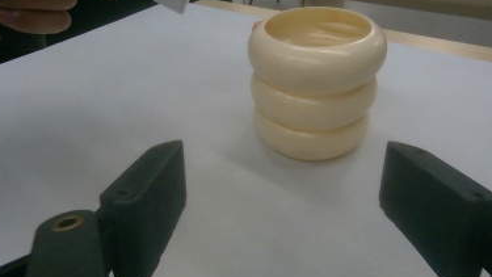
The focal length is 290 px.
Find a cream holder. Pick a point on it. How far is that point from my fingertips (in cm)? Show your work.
Where the fingertips would meet: at (279, 159), depth ~ 11.2 cm
Cream holder: at (322, 124), depth ~ 21.0 cm
Ahead = object depth - fingertip depth = 21.0 - 11.2 = 9.8 cm
Right of the fingertips ~ 4.0 cm
Down from the fingertips ~ -1.9 cm
Straight-line distance = sqrt(ahead**2 + right**2 + down**2) = sqrt(9.8**2 + 4.0**2 + (-1.9)**2) = 10.8 cm
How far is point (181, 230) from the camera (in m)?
0.203
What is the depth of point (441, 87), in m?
0.317
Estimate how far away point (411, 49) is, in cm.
38.9
